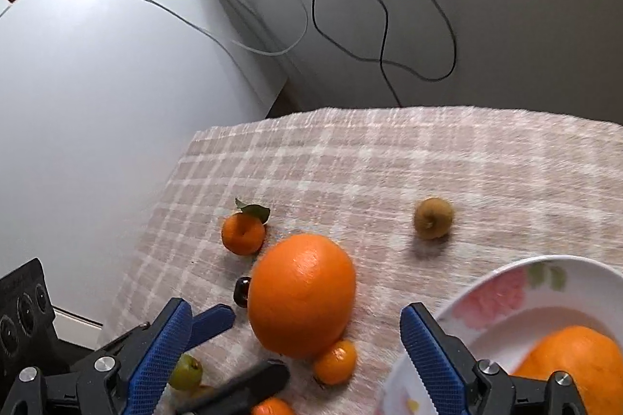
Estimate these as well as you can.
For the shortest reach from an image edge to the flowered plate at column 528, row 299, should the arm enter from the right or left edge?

Right.

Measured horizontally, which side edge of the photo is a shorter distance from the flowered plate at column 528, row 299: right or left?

Right.

